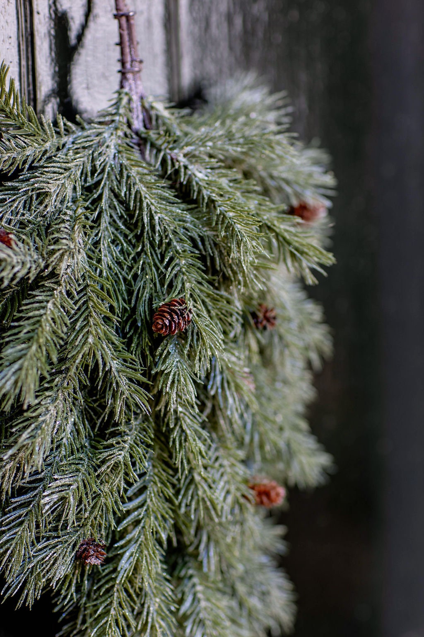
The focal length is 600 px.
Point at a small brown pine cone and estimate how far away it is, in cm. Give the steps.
Position in the image: (172, 317)
Endpoints: (153, 330), (186, 306)
Size in the image = sqrt((186 - 153)^2 + (330 - 306)^2) = 41 px
Real size ≈ 2.1 cm
Distance = focal length * real size / size in the image = 600 * 2.1 / 41 = 30.7 cm
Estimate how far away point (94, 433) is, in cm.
33.7
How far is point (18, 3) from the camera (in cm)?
36.8
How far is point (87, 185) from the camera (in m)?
0.34
